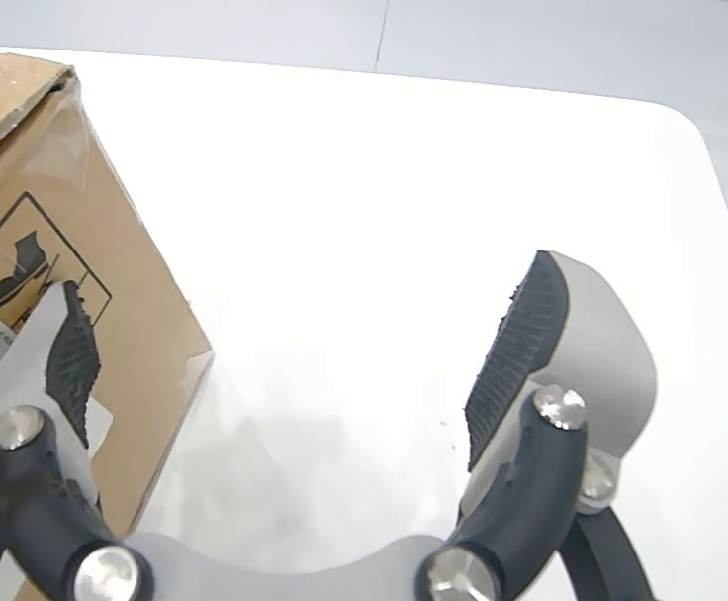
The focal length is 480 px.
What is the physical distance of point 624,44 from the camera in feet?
4.49

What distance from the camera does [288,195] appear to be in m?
0.29

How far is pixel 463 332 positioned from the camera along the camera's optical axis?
0.25 meters

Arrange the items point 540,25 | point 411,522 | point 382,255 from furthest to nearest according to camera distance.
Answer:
point 540,25 > point 382,255 > point 411,522

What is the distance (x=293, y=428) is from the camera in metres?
0.23

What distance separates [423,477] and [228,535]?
84 millimetres

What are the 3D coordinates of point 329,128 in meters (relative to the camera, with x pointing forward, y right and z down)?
(0.315, -0.024, -0.112)

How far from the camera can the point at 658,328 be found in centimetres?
26.2

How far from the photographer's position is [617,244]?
284 millimetres

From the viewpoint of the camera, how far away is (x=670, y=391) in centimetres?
24.7

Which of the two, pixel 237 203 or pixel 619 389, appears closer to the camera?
pixel 619 389

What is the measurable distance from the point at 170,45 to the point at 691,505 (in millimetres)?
1523

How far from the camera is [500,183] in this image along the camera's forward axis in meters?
0.30

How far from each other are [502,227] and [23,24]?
5.891ft

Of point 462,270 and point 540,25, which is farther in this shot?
point 540,25

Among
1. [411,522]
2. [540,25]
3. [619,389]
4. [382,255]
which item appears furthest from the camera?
[540,25]

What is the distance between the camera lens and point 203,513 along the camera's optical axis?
0.687ft

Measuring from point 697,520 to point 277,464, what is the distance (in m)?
0.18

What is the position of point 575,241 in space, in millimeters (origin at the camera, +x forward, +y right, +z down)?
(283, 118, -31)

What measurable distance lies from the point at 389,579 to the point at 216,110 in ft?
1.06

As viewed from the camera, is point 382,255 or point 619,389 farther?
point 382,255

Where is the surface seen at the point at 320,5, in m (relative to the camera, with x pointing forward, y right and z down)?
(1.400, -0.133, -0.911)

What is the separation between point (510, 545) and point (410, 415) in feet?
0.55
